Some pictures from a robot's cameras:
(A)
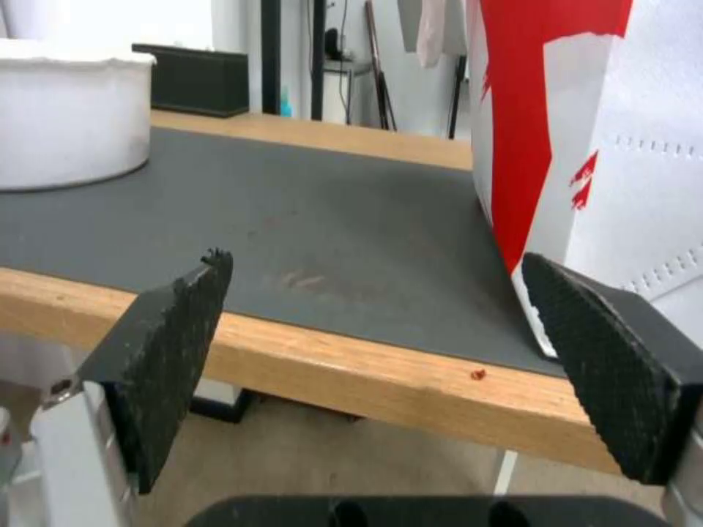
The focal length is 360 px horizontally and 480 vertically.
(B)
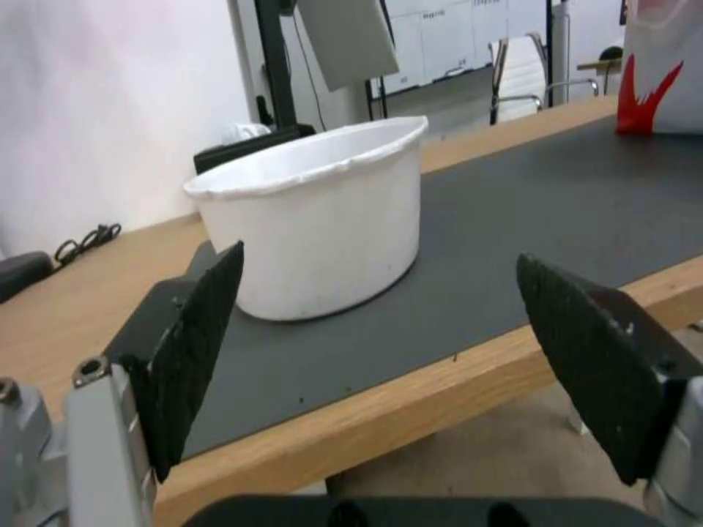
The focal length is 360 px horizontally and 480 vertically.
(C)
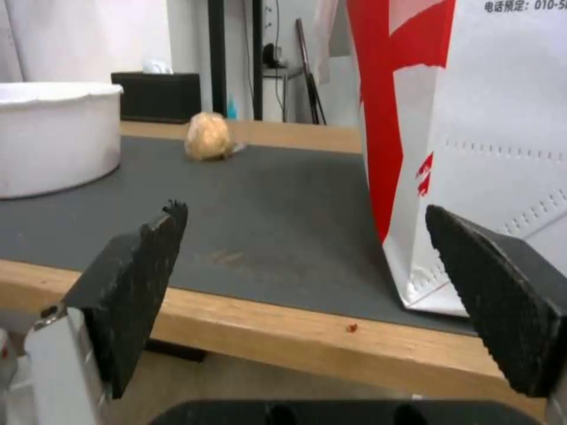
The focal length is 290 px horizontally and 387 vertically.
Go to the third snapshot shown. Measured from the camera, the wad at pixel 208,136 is 0.493 m away.
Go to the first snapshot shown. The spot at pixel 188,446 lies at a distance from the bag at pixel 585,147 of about 1.226 m.
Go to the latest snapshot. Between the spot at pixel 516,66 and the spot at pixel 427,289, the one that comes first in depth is the spot at pixel 516,66.
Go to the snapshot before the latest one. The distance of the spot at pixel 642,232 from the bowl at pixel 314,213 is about 0.274 m.
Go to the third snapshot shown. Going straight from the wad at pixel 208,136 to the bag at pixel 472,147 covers 0.400 m.
